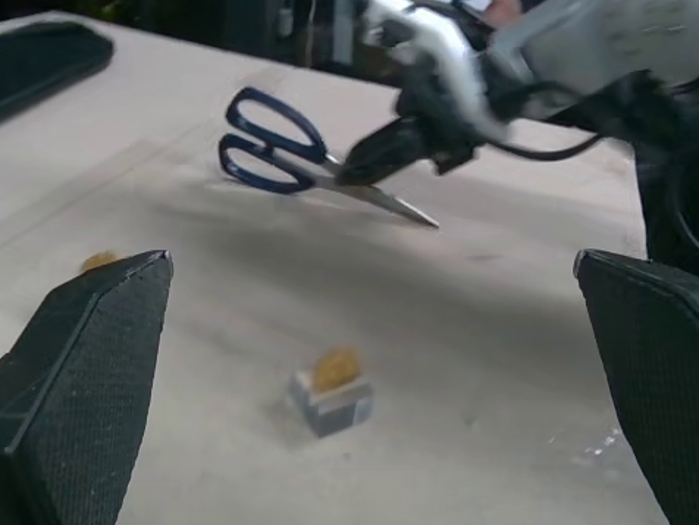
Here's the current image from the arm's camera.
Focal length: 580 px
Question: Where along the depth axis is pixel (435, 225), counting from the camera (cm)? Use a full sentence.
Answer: The distance from the camera to pixel (435, 225) is 41.6 centimeters.

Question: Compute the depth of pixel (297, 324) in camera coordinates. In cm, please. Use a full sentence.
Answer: From where the picture was taken, pixel (297, 324) is about 31.6 centimeters away.

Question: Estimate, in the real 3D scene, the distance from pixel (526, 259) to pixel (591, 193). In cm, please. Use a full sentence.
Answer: distance from pixel (526, 259) to pixel (591, 193) is roughly 13.9 centimeters

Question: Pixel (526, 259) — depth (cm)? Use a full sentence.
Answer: The camera sees pixel (526, 259) at a depth of 39.4 centimeters.

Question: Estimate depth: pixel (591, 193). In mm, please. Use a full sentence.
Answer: Looking through the camera, pixel (591, 193) is about 490 millimeters away.

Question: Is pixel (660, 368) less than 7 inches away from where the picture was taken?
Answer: Yes

